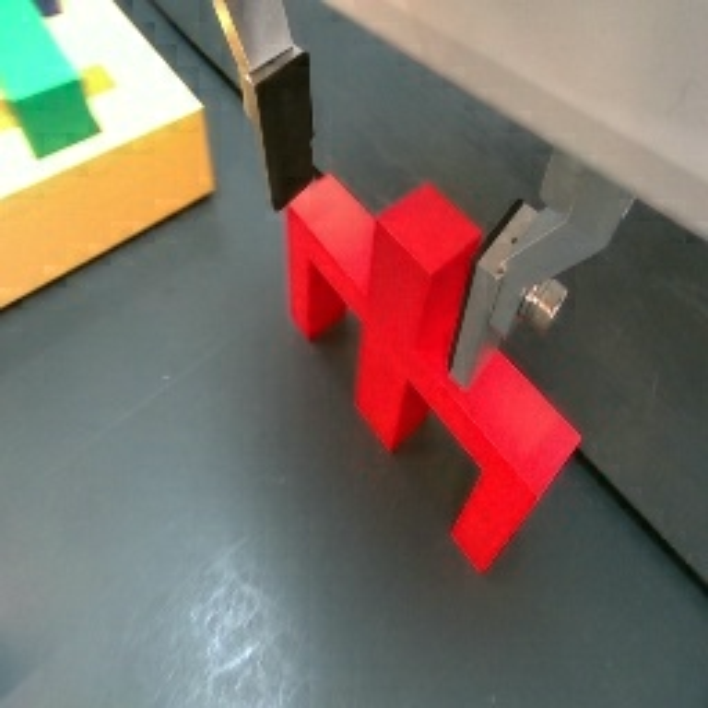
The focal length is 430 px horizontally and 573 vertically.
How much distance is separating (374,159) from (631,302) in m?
0.174

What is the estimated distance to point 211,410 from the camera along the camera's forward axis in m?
0.239

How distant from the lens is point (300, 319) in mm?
264

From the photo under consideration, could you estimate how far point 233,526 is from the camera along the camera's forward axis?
209 millimetres

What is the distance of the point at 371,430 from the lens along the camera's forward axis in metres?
0.239

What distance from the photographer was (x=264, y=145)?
6.21 inches

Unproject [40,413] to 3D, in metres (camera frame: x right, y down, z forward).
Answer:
(-0.165, 0.024, 0.230)

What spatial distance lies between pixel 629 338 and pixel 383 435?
0.133 meters

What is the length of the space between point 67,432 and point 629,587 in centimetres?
29.0

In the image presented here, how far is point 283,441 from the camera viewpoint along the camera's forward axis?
0.763ft

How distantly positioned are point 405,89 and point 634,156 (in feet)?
0.856

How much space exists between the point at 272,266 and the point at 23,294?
0.152m

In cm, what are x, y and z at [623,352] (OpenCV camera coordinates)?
(14.5, 0.0, 22.3)

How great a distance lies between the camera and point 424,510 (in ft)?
0.721

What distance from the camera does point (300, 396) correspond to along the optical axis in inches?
9.71

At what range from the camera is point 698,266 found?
0.208 meters

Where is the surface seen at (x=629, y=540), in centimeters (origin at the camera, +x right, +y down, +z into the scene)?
(14.5, 7.2, 21.9)

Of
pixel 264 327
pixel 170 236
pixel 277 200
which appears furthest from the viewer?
pixel 170 236

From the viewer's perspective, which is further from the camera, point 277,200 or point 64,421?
point 64,421

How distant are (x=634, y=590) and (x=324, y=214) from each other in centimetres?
20.6

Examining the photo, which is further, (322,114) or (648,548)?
(322,114)

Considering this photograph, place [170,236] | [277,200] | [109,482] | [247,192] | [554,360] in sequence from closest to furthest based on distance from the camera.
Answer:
[277,200]
[109,482]
[554,360]
[170,236]
[247,192]

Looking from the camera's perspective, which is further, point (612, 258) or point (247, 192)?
point (247, 192)
